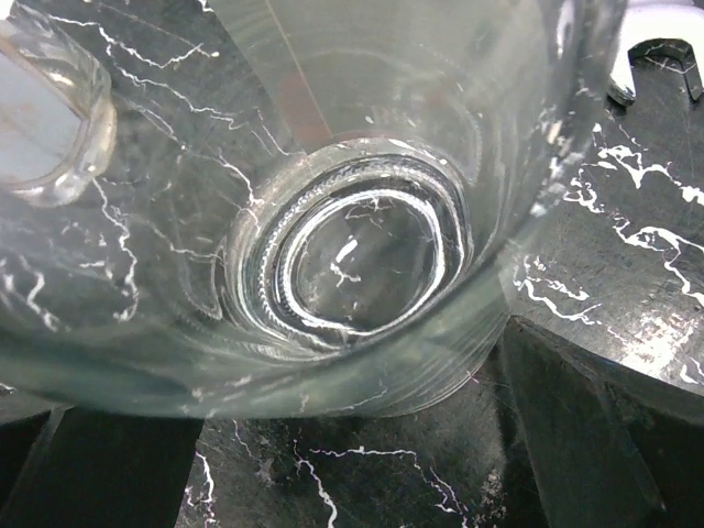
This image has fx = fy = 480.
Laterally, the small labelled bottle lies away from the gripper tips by 0.160 meters left.
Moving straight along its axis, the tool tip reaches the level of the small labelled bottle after 0.117 meters.
